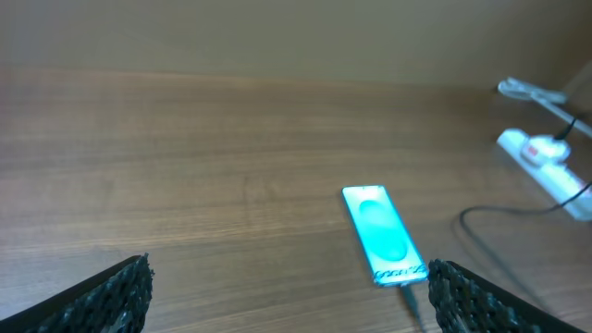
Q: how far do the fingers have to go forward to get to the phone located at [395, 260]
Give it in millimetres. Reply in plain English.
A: Roughly 205 millimeters.
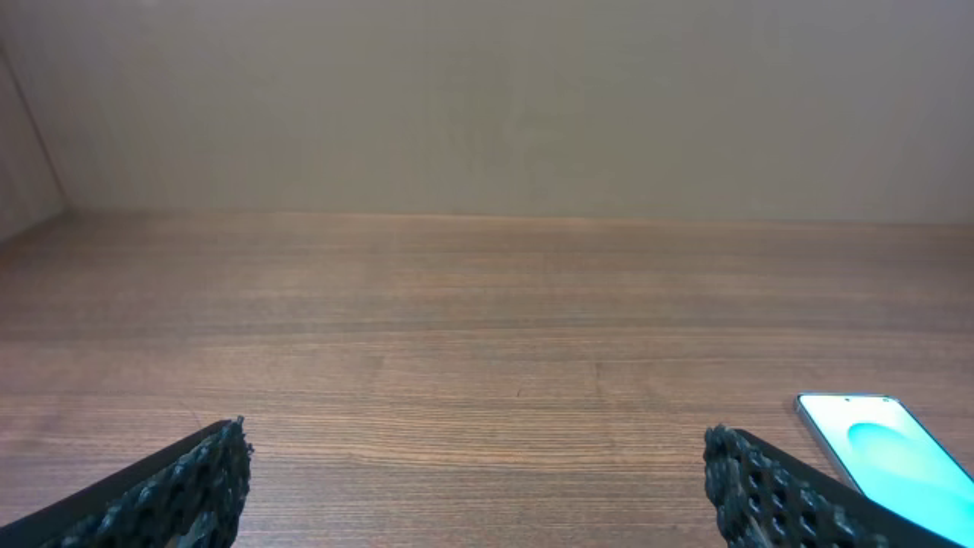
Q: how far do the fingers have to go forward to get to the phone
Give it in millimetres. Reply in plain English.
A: Roughly 146 millimeters.
